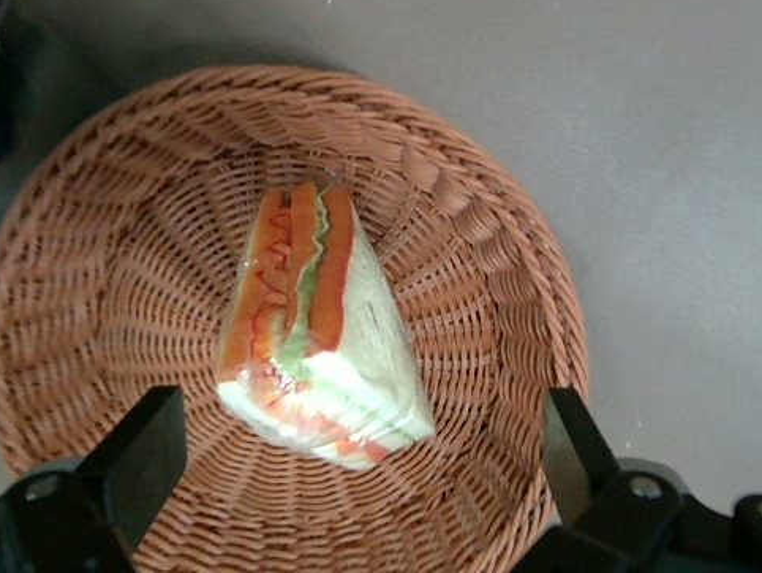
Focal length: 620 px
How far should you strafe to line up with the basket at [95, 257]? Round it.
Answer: From here, 15 centimetres left.
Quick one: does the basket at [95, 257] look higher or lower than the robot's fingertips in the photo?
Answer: In the photo, the basket at [95, 257] appears higher than the robot's fingertips.
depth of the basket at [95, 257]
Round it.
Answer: The depth is 32 centimetres.
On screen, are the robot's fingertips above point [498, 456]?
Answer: Yes.
